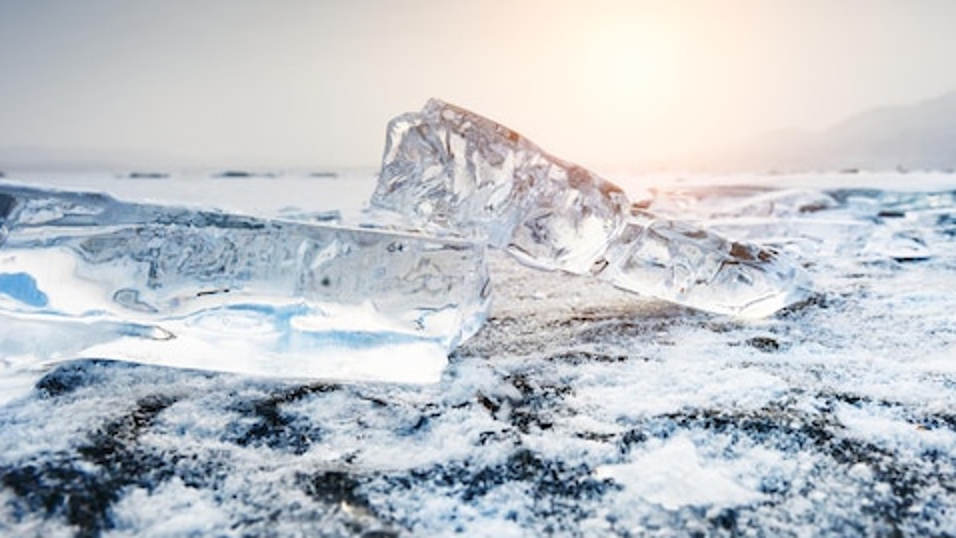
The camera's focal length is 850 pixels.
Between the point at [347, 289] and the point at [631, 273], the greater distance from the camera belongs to the point at [631, 273].
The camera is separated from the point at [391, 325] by 65.6 cm.
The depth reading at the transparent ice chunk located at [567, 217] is 87.9 cm.
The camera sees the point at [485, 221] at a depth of 88.5 cm.
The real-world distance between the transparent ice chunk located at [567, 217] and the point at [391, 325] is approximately 27.2 cm.
